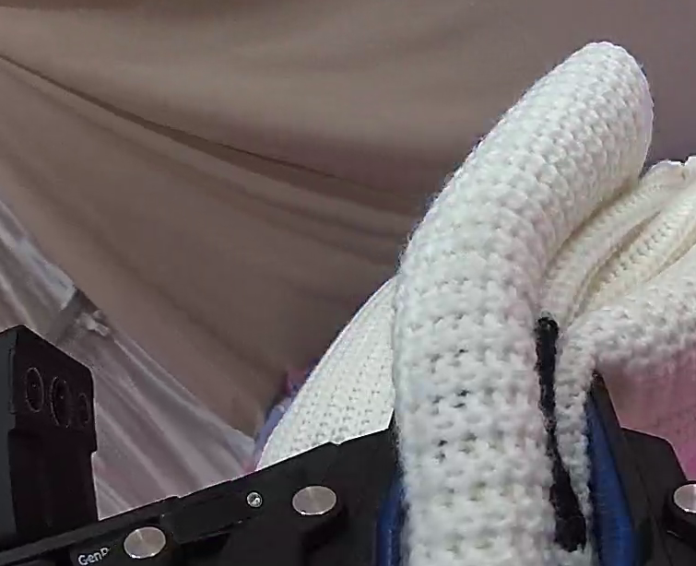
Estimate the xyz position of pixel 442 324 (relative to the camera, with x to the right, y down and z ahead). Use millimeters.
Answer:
(15, 7, 88)

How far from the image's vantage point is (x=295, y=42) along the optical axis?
57.3cm

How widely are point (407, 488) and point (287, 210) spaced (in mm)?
775

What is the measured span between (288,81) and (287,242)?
0.35 meters

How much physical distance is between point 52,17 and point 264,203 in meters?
0.41

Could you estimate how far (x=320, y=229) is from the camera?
2.860 ft

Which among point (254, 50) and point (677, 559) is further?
point (254, 50)

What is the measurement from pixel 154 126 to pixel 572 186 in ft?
2.34

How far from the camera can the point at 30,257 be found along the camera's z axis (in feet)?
3.02

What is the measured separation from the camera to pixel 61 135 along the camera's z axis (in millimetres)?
775

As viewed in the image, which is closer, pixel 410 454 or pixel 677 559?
pixel 677 559

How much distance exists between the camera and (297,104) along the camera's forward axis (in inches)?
24.31

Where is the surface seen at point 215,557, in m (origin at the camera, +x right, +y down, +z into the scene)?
(-0.022, 0.041, 0.078)

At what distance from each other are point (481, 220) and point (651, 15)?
48.7cm

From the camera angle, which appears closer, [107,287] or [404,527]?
[404,527]

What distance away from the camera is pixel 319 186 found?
0.78m

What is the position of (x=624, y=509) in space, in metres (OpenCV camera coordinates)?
(0.037, 0.033, 0.069)

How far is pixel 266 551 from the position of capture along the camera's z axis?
0.232 ft

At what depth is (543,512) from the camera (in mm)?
76

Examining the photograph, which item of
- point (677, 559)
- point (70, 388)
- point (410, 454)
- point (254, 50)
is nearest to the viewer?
point (677, 559)

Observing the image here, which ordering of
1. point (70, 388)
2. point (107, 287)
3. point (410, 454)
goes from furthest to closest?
point (107, 287) → point (70, 388) → point (410, 454)

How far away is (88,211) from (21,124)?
0.18 m

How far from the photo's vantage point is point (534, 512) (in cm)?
7.5
